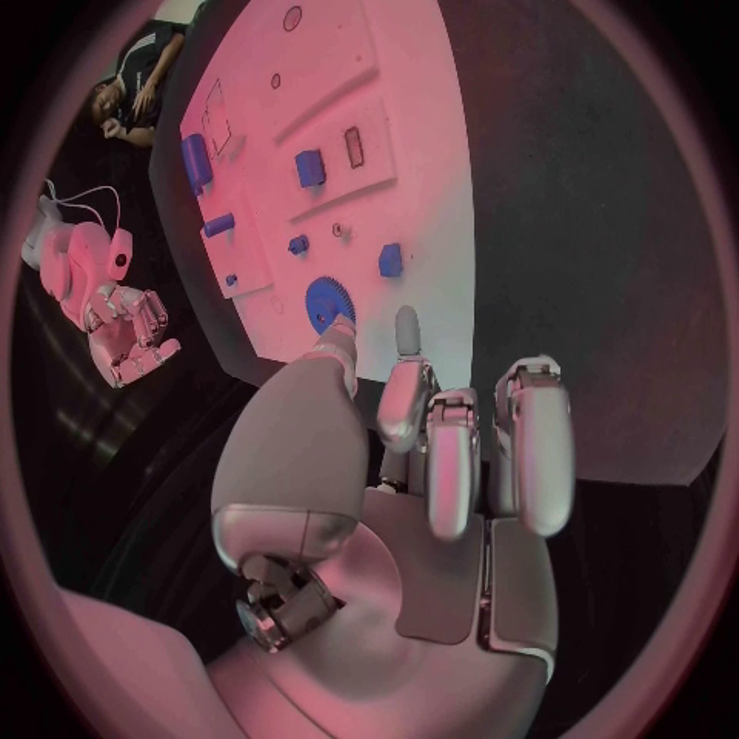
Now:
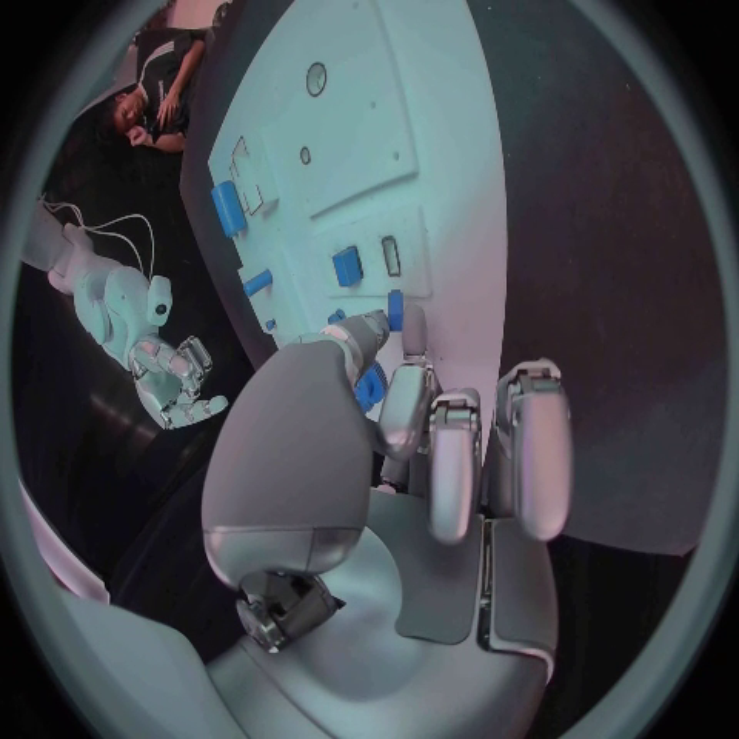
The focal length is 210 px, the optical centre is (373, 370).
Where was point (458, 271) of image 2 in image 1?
[420, 149]
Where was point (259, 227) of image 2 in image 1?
[225, 172]
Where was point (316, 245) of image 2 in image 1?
[280, 166]
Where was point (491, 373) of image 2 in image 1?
[467, 257]
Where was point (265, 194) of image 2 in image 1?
[234, 129]
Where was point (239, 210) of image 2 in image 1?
[206, 161]
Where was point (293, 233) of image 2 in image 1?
[258, 164]
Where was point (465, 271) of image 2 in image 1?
[427, 148]
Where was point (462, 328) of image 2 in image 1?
[430, 210]
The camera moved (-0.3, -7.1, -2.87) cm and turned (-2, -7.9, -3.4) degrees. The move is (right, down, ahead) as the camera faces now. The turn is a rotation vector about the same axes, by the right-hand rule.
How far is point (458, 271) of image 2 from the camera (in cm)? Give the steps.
In image 1: (420, 149)
Lens distortion: too large to triangulate
Depth ≈ 13.3 cm
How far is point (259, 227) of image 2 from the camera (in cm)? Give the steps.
In image 1: (225, 172)
Lens distortion: too large to triangulate
Depth ≈ 23.1 cm
